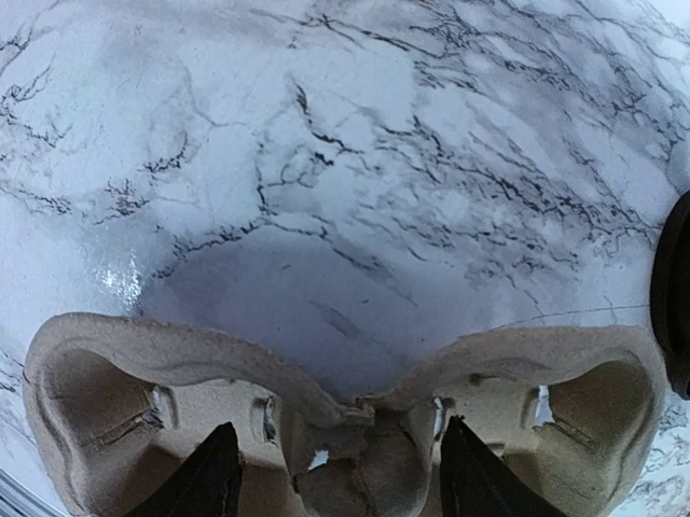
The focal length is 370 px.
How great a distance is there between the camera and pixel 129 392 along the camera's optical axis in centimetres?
10.5

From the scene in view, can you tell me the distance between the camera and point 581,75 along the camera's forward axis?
11.4 centimetres

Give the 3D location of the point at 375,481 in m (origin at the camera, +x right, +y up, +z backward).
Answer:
(0.010, -0.058, -0.083)

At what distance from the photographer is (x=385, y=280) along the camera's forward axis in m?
0.123

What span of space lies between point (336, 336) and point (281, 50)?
10.0cm

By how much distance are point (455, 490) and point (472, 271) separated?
0.073 meters

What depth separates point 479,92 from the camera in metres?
0.115

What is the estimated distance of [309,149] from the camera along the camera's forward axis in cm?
11.6

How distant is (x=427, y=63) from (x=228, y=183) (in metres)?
0.079

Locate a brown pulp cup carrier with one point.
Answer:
(129, 377)

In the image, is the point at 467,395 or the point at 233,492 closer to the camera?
the point at 233,492

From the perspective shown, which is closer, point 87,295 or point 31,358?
point 31,358

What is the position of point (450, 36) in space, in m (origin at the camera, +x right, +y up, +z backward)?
(0.040, 0.077, -0.112)

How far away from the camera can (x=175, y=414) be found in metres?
0.118

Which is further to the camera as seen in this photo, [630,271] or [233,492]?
[630,271]

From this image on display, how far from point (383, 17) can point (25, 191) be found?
0.154 metres

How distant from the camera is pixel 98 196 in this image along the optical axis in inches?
4.56

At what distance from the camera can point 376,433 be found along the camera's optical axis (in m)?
0.090
